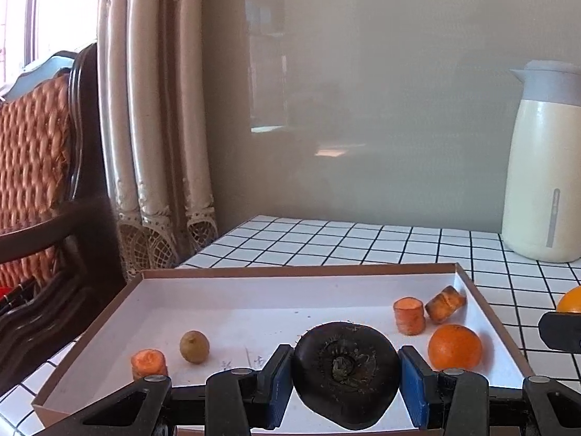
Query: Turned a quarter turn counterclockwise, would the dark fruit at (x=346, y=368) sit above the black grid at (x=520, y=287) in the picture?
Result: no
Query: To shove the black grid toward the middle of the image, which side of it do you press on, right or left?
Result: right
